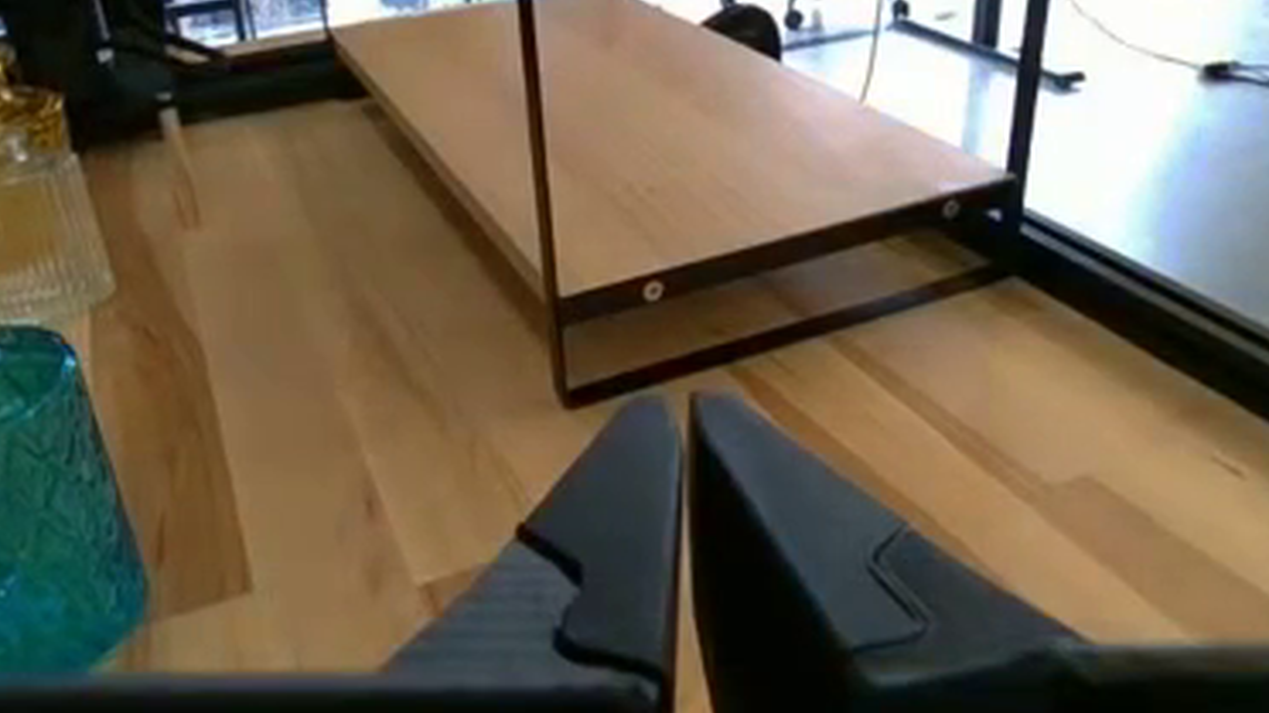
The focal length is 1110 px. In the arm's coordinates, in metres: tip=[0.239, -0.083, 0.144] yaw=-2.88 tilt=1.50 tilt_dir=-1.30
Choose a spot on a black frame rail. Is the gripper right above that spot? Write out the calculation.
Black frame rail: at (980, 213)
Spot straight below the gripper: below the picture
Offset right in the picture ≈ 0.152 m
Offset up in the picture ≈ 0.339 m
Picture right, in the arm's axes = (cos(yaw), sin(yaw)) = (cos(-2.88), sin(-2.88)) = (-0.966, -0.259)
Picture up, in the arm's axes = (-sin(yaw), cos(yaw)) = (0.259, -0.966)
Move = offset right × picture right + offset up × picture up = 0.152 × (-0.966, -0.259) + 0.339 × (0.259, -0.966) = (-0.059, -0.367) m
Goal = tip + move = (0.239, -0.083) + (-0.059, -0.367) = (0.180, -0.450) m
Length of the move = √((-0.059)² + (-0.367)²) = 0.372 m
Lined up (within 0.02 m)? 0.372 ≥ 0.02, so no
